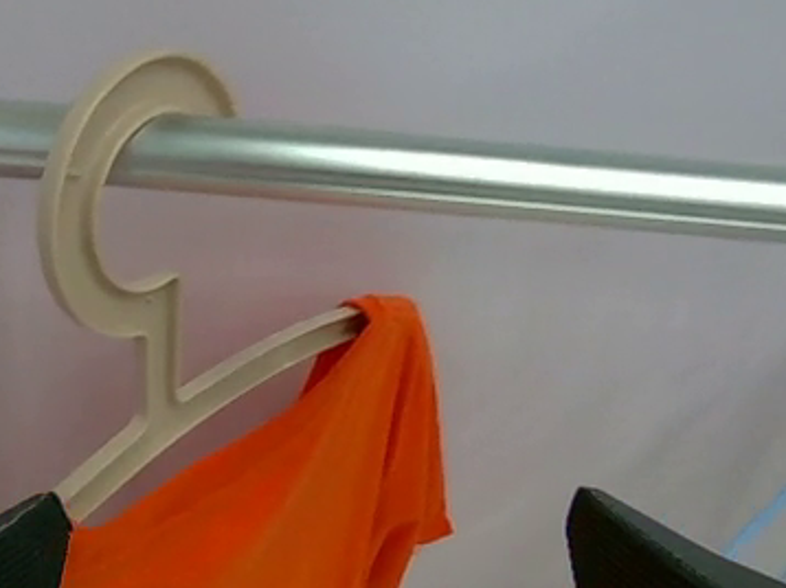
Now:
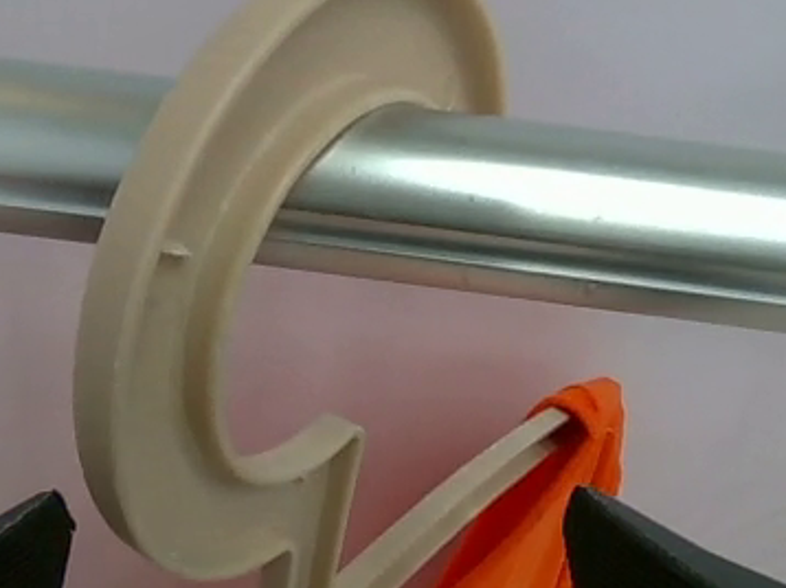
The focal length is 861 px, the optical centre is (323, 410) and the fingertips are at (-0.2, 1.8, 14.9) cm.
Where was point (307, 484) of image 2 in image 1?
[154, 305]
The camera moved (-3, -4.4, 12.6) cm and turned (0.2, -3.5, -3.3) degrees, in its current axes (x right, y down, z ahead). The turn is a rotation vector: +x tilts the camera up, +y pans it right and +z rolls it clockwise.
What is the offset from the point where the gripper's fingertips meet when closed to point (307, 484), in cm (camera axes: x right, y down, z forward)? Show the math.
Same point in image 1: (154, 305)
Lens distortion: small
With the camera's turn undone = (154, 305) rotated by (-0.2, 3.5, 3.3) degrees = (214, 301)
Parallax in y = 301 - 484 = -183 px
Pixels from centre = 301 - 410 = -109 px
Depth = (focal length * move down - pixels from centre * move ahead) / parallax = (861 * (-4.4) - (-109) * 12.6) / (-183) = (-3788.4 - (-1373.4)) / (-183) = -2415 / (-183) = 13.2 cm
Right of the camera = (x - centre x) * depth / focal length = (307 - 323) * 13.2 / 861 = -0.2 cm
Down from the camera = (y - centre y) * depth / focal length = (484 - 410) * 13.2 / 861 = 1.1 cm
From the fingertips = (right, down, depth) - fingertips = (-0.2, 1.1, 13.2) - (-0.2, 1.8, 14.9) = (0.0, -0.7, -1.7) cm
Would the fingertips close on that exact spot? maybe
